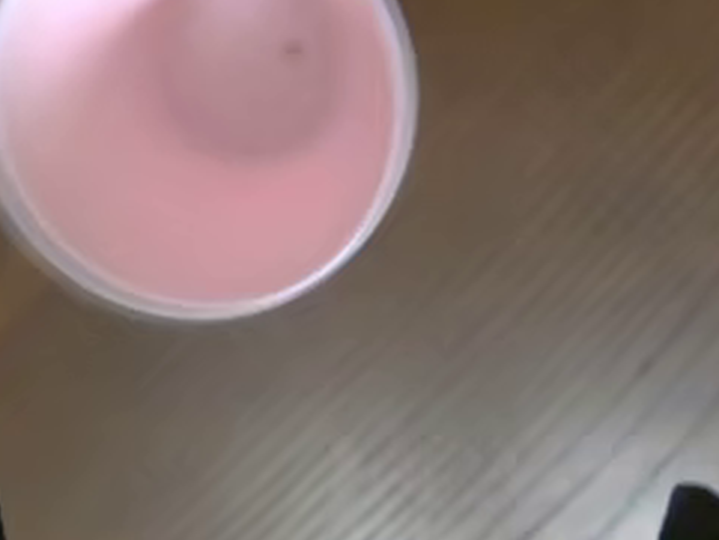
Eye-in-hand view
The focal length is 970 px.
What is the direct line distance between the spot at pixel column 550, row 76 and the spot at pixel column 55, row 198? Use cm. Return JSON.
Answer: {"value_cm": 12.8}
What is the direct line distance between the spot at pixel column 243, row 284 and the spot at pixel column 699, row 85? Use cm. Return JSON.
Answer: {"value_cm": 13.4}
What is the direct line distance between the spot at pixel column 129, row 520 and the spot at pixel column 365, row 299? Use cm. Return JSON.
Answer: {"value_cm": 9.5}
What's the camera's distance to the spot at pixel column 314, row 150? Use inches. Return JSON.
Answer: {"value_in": 9.3}
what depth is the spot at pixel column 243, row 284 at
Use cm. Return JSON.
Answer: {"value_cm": 18.0}
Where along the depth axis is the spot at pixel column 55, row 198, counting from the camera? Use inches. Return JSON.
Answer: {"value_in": 7.0}
